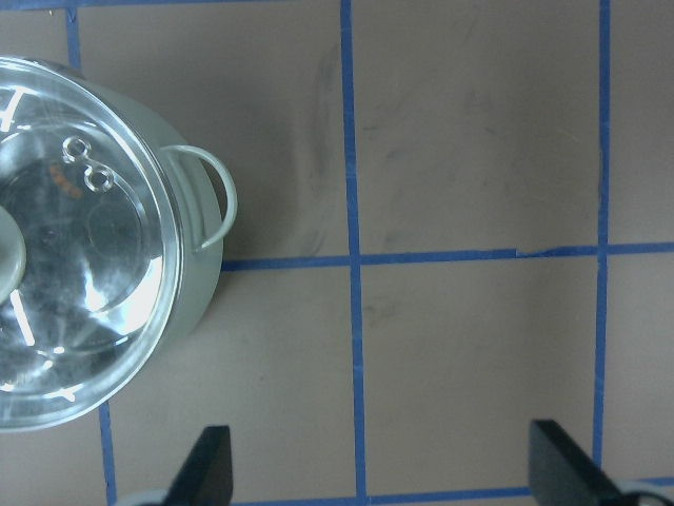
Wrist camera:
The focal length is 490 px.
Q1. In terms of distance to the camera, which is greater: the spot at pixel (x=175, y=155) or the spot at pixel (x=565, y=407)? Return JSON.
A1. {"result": "spot at pixel (x=565, y=407)"}

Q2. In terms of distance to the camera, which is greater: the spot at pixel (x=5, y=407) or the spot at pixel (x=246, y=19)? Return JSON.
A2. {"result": "spot at pixel (x=246, y=19)"}

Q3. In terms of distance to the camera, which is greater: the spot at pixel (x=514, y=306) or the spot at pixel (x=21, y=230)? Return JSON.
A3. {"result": "spot at pixel (x=514, y=306)"}

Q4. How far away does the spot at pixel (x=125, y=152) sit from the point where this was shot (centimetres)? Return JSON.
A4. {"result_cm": 31.9}

